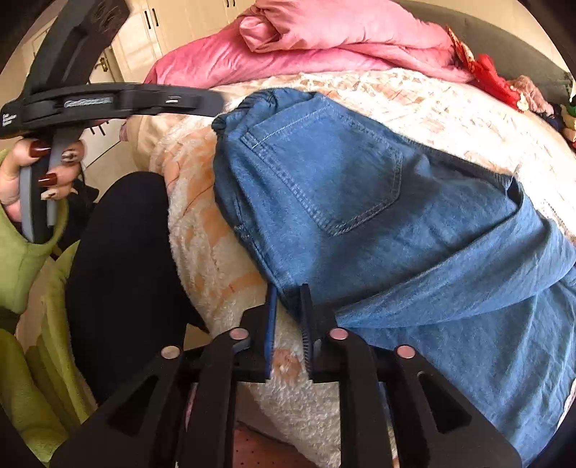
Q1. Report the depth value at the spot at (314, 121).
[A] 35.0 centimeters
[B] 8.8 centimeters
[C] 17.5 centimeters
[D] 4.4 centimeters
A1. [C]

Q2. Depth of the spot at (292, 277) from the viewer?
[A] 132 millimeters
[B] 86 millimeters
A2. [A]

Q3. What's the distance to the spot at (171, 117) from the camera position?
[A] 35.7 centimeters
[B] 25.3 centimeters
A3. [A]

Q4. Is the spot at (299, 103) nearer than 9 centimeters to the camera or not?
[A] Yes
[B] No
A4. [B]

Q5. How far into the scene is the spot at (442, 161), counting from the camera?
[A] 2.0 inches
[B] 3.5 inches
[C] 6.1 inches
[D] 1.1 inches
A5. [C]

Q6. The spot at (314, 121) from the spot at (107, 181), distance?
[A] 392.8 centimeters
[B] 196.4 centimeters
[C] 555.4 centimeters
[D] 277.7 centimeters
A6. [B]

